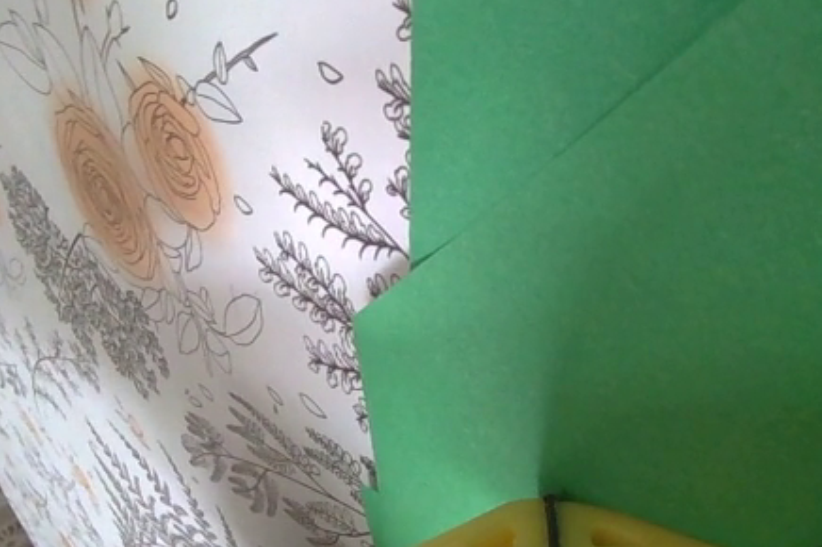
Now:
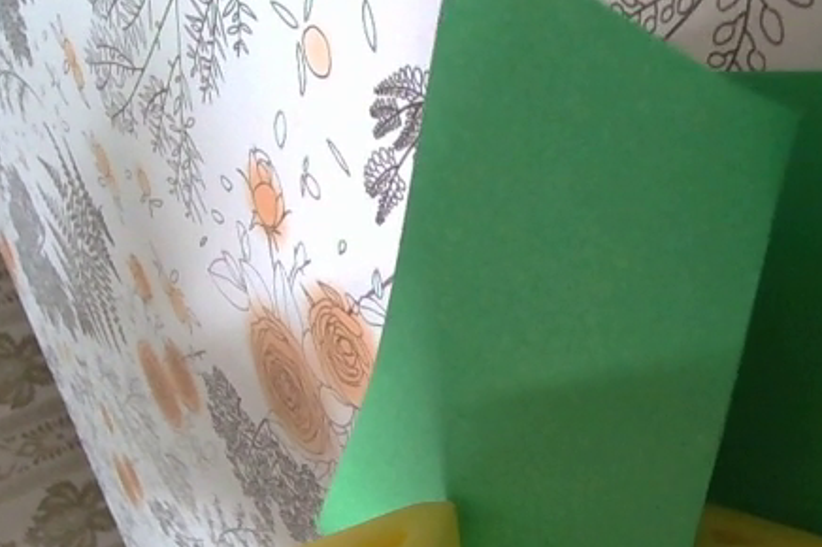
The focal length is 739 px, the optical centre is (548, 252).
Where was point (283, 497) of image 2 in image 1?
[106, 326]
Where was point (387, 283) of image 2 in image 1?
[234, 63]
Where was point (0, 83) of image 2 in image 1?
out of view
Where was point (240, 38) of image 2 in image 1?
out of view
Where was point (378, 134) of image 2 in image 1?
out of view
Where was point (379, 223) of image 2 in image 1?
out of view
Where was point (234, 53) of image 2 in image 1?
out of view
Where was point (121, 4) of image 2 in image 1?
out of view
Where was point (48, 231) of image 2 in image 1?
out of view
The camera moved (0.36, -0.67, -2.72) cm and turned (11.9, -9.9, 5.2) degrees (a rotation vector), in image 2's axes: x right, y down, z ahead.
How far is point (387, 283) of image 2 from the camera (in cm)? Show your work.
In image 1: (234, 63)
Lens distortion: small
With the camera's turn undone = (234, 63) rotated by (-11.9, 9.9, -5.2) degrees = (374, 248)
Parallax in y = 248 - 283 = -35 px
Pixels from centre = 248 - 252 = -4 px
Depth = (focal length * move down - pixels from centre * move ahead) / parallax = (739 * (-0.67) - (-4) * (-2.72)) / (-35) = (-495.13 - 10.88) / (-35) = -506.01 / (-35) = 14.5 cm
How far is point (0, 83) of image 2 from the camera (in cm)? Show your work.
In image 1: out of view, so can't triangulate
Estimated depth ≈ 35.2 cm
